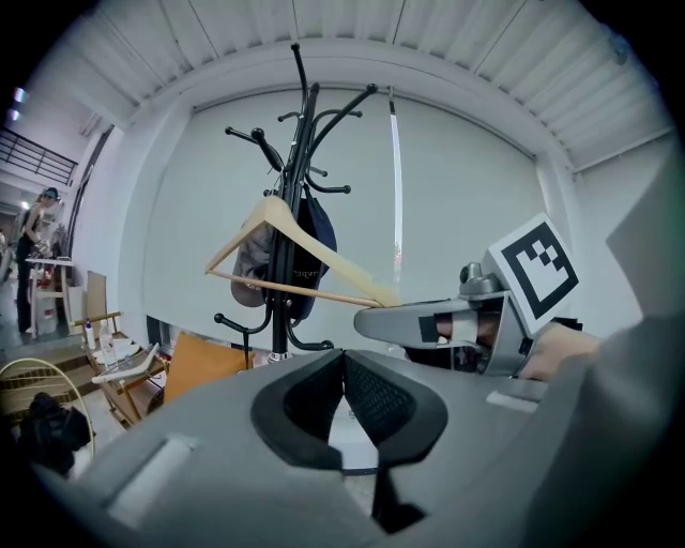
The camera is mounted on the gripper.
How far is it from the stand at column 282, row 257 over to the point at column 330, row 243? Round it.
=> They're about 11 centimetres apart.
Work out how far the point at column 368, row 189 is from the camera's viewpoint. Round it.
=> Its depth is about 79 centimetres.
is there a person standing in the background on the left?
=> yes, someone is standing by a white table over on the left.
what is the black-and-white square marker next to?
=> it's next to the grey gripper device on the right, near someone's arm.
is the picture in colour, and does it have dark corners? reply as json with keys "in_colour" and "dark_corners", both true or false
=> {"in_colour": true, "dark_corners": true}
